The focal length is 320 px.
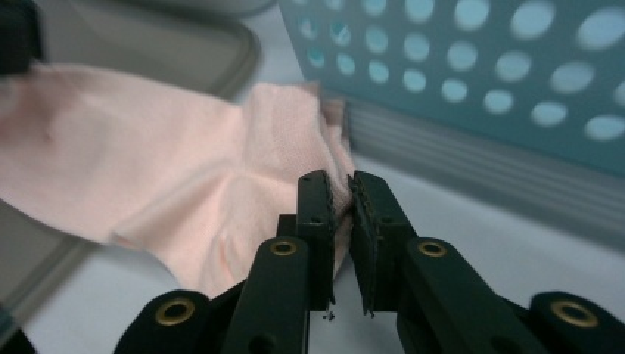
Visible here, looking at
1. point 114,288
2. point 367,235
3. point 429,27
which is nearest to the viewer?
point 367,235

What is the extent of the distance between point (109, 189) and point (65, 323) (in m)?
0.053

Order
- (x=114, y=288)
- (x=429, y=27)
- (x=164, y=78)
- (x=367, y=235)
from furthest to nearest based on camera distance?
(x=164, y=78) → (x=114, y=288) → (x=429, y=27) → (x=367, y=235)

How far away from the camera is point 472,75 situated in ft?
0.346

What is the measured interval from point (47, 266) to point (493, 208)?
180 millimetres

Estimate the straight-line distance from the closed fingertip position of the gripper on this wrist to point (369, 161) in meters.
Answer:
0.030

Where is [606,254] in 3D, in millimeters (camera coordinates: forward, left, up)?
(99, -92, -24)

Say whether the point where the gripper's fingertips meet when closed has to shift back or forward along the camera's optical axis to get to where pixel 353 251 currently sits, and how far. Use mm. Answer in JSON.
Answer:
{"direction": "back", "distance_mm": 18}

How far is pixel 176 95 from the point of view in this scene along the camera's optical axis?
0.147 m

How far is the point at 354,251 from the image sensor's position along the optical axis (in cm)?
9.3

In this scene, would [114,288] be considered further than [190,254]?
Yes

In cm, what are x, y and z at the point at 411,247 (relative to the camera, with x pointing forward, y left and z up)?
(6.8, -2.2, -1.5)

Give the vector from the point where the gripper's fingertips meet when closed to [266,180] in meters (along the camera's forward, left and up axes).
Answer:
(-0.008, 0.024, 0.007)

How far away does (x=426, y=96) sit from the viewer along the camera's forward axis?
124mm

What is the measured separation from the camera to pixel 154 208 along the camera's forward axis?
0.105 m

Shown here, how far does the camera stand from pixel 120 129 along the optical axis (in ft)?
0.457

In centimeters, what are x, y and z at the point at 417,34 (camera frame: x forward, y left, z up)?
(10.4, -3.5, 4.7)

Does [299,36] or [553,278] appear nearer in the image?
[553,278]

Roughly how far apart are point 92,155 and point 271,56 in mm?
104

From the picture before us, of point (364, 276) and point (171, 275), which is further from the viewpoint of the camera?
point (171, 275)

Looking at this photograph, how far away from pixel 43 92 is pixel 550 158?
8.81 inches

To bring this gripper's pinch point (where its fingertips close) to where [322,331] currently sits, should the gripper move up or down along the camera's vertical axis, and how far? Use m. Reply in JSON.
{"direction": "down", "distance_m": 0.041}

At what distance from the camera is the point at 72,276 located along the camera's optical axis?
13.2cm

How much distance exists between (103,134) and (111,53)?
0.363ft

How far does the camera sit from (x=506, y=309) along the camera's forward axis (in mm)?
52

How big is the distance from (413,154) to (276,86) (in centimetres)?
6.1

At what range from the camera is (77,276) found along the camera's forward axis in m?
0.131
